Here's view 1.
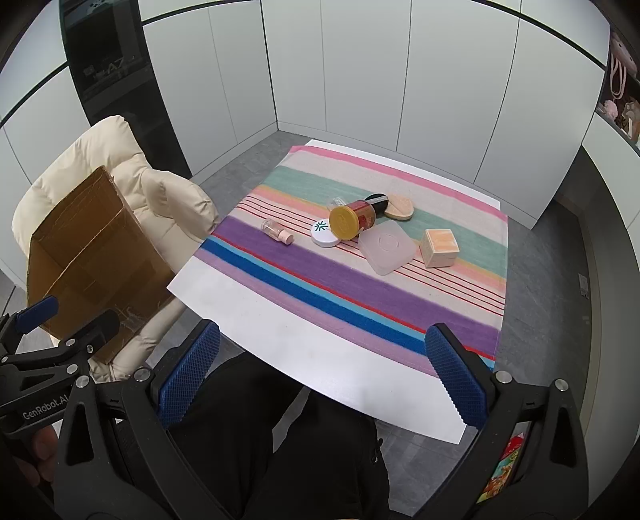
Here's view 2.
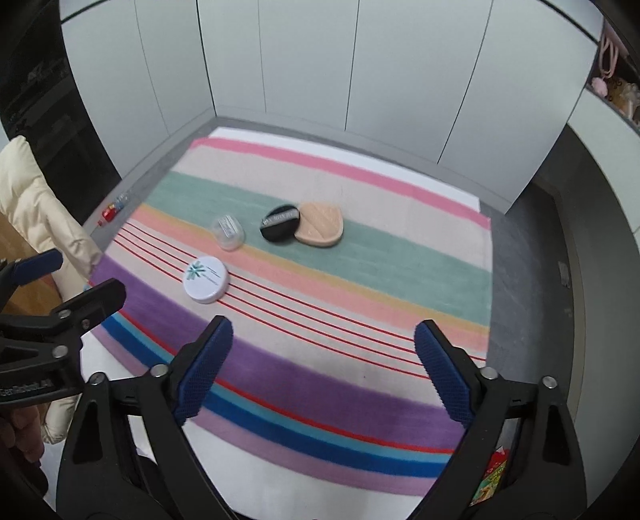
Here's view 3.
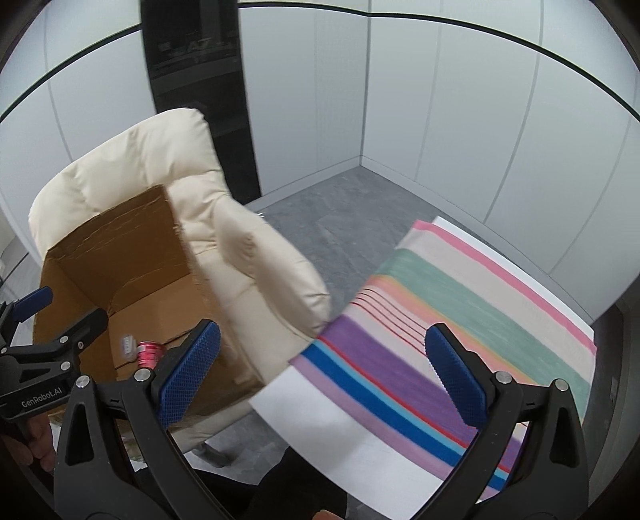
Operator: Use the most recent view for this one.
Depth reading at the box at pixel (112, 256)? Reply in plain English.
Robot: The estimated depth of the box at pixel (112, 256) from the camera is 33.3 cm.
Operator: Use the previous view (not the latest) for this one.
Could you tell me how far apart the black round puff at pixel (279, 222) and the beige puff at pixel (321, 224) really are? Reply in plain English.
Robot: The black round puff at pixel (279, 222) and the beige puff at pixel (321, 224) are 5.1 cm apart.
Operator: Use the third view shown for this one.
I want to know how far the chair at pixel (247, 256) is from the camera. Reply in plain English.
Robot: Along the camera's viewing axis, the chair at pixel (247, 256) is 42.9 cm out.
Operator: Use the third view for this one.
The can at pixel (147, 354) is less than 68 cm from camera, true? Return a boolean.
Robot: True
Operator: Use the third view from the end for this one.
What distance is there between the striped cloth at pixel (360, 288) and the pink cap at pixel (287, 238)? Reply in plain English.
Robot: The segment joining the striped cloth at pixel (360, 288) and the pink cap at pixel (287, 238) has a length of 14.8 cm.
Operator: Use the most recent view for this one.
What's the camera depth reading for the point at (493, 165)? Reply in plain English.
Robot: The image puts the point at (493, 165) at a depth of 88.6 cm.
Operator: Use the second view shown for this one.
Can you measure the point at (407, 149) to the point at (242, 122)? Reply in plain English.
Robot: The Euclidean distance from the point at (407, 149) to the point at (242, 122) measures 95.0 cm.
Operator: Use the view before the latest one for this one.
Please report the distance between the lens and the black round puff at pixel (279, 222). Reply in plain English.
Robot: The scene depth at the black round puff at pixel (279, 222) is 29.3 cm.
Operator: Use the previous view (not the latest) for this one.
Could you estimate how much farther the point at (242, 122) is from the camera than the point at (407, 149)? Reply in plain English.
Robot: The additional distance from the camera to the point at (242, 122), beyond the point at (407, 149), is 24.9 cm.
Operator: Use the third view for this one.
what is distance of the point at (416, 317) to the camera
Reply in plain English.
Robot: The estimated depth of the point at (416, 317) from the camera is 36.6 cm.
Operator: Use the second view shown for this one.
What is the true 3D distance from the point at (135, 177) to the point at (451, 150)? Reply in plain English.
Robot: The actual distance between the point at (135, 177) and the point at (451, 150) is close to 157.2 cm.
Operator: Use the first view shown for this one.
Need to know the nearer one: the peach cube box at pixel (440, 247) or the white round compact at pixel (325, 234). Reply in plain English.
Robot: From the camera's viewpoint, the closer of the peach cube box at pixel (440, 247) and the white round compact at pixel (325, 234) is the peach cube box.
